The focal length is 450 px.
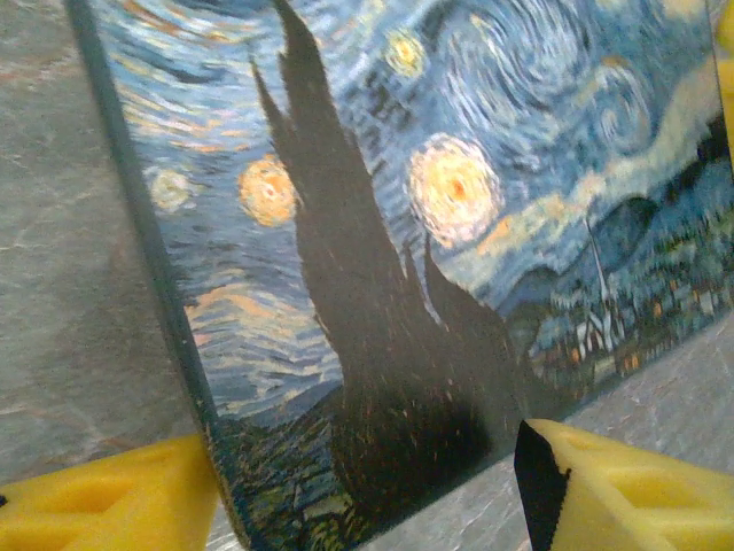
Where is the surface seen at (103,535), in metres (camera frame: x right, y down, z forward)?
(-0.033, 0.033, 0.057)

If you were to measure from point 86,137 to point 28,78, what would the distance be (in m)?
0.020

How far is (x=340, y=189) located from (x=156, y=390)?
0.097 meters

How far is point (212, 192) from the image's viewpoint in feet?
0.221

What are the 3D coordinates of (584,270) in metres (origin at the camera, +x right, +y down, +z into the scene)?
(0.055, -0.002, 0.111)

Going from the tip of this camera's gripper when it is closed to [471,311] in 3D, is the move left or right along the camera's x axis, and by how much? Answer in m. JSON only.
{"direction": "right", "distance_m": 0.022}

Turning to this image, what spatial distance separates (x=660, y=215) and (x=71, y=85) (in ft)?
0.565

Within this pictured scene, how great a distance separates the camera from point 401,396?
8.7 centimetres

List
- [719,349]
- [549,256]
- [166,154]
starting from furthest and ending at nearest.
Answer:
[719,349] → [549,256] → [166,154]

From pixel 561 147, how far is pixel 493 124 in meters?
0.022

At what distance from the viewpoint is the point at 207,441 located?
0.072m

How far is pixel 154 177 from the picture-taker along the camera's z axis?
0.208 feet

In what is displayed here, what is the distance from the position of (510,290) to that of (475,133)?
35 mm

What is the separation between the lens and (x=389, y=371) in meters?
0.085

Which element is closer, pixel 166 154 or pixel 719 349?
pixel 166 154

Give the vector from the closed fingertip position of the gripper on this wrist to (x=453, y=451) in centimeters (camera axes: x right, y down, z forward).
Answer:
(1.8, 0.2, 0.0)

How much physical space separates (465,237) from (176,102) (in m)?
0.058

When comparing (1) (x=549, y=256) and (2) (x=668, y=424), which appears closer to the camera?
(1) (x=549, y=256)

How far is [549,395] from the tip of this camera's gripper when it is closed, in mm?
46

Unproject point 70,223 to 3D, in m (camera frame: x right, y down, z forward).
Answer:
(-0.083, -0.015, 0.128)

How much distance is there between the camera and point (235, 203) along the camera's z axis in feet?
0.226

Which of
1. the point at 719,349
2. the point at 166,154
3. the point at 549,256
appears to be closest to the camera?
the point at 166,154

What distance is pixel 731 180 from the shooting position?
0.142 m

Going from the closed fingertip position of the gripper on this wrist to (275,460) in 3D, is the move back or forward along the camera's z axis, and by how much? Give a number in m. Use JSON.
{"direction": "back", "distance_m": 0.018}

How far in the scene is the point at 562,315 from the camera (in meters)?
0.108

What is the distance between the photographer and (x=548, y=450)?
0.255 ft

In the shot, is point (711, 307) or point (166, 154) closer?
point (166, 154)
